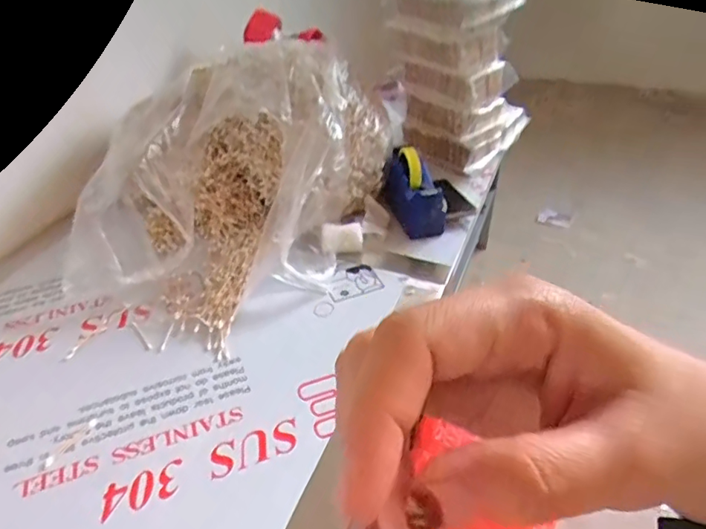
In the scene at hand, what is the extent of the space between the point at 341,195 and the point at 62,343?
51.9 centimetres

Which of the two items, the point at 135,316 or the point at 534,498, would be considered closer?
the point at 534,498

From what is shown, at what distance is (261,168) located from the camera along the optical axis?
40.76 inches

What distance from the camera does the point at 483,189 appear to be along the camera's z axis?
3.790 feet

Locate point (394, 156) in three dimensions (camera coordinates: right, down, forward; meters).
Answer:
(0.082, -0.214, 1.028)

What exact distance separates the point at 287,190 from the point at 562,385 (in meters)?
0.751

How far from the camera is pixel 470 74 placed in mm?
1088

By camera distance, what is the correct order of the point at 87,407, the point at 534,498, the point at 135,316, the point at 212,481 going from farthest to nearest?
the point at 135,316 > the point at 87,407 > the point at 212,481 > the point at 534,498

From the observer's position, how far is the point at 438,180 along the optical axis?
47.14 inches

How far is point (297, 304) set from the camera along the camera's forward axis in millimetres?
875

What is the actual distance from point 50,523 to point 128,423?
137mm

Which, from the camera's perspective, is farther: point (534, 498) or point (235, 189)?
point (235, 189)

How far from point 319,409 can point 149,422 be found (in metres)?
0.225

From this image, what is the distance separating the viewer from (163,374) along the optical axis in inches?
29.77

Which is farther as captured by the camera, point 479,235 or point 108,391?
point 479,235

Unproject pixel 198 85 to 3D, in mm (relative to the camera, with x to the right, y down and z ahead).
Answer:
(-313, -364, 1052)

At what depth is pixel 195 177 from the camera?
100.5 cm

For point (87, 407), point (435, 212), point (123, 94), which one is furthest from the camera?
point (123, 94)

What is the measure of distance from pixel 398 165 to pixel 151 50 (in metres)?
0.962

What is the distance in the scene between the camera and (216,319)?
2.683ft

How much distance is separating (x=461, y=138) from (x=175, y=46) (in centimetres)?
92.3

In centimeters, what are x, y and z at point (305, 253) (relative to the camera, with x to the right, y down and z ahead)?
(-8.4, -1.9, 91.2)

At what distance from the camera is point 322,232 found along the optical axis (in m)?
0.941
